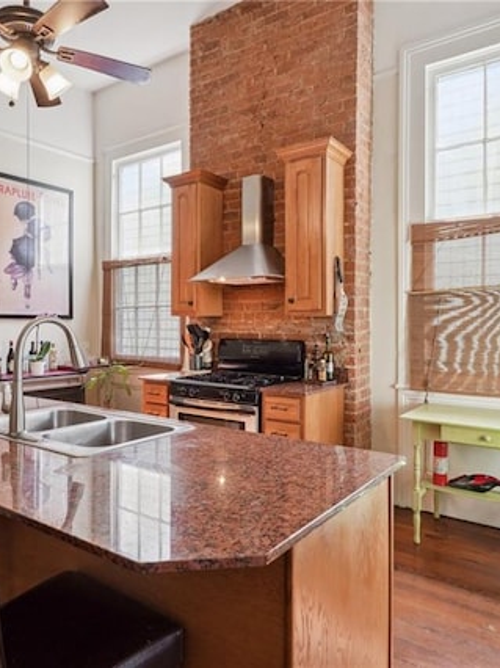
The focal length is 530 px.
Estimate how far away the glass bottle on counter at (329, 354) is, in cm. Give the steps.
Endpoints: (325, 332), (331, 381)
Real span ≈ 34.0 cm
Apparent span = √((331 - 325)² + (381 - 332)²) = 49 px
Distance from the camera = focal length · real span / apparent span = 530 · 34.0 / 49 = 367.8 cm
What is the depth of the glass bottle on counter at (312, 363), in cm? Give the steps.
Endpoints: (314, 343), (312, 382)
Real span ≈ 28.2 cm
Apparent span = √((314 - 312)² + (382 - 343)²) = 39 px
Distance from the camera = focal length · real span / apparent span = 530 · 28.2 / 39 = 383.2 cm
